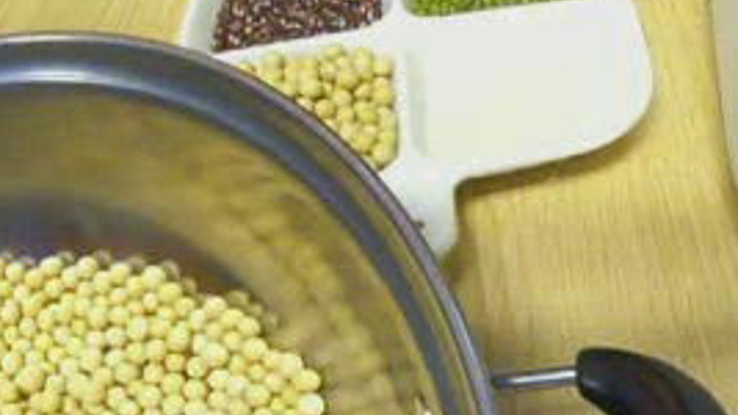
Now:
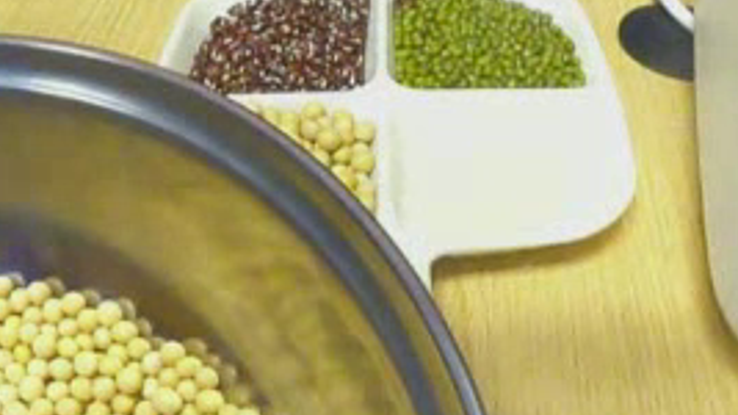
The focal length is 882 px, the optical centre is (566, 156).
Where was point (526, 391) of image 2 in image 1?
[558, 304]
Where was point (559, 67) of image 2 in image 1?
out of view
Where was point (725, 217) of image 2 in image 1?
out of view
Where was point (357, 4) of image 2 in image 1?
out of view
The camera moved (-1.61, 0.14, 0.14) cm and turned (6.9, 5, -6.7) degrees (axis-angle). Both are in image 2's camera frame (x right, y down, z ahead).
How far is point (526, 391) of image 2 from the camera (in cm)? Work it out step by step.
Match in image 1: (558, 304)
Lens distortion: too large to triangulate
Estimated depth ≈ 21.3 cm
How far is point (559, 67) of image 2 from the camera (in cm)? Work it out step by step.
Match in image 1: out of view, so can't triangulate
Estimated depth ≈ 31.9 cm
